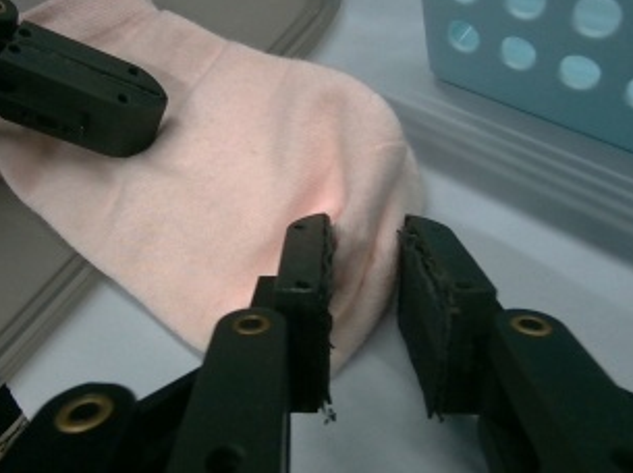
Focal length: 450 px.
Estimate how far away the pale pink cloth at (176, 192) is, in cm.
12.5
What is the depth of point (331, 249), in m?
0.089
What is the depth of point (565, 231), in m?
0.110
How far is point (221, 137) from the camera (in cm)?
12.5
